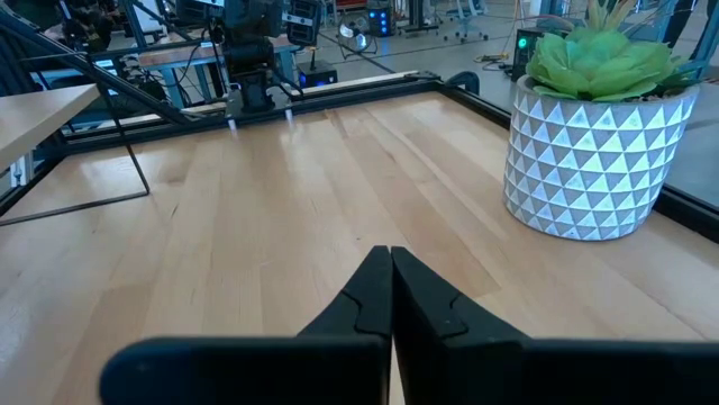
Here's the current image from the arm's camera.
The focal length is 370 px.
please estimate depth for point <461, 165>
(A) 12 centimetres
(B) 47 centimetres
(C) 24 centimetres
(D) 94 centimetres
(B) 47 centimetres
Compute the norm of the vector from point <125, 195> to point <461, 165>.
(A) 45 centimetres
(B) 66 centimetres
(A) 45 centimetres
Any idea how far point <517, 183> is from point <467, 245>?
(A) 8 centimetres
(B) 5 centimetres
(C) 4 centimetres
(A) 8 centimetres
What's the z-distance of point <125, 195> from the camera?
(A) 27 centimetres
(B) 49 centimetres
(B) 49 centimetres
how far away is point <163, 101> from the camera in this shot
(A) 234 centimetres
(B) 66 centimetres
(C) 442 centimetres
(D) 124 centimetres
(B) 66 centimetres
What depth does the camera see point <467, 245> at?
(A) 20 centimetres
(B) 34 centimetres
(B) 34 centimetres
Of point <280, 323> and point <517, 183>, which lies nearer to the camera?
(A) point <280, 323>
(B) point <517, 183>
(A) point <280, 323>
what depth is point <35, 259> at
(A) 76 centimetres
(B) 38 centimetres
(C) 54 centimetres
(B) 38 centimetres
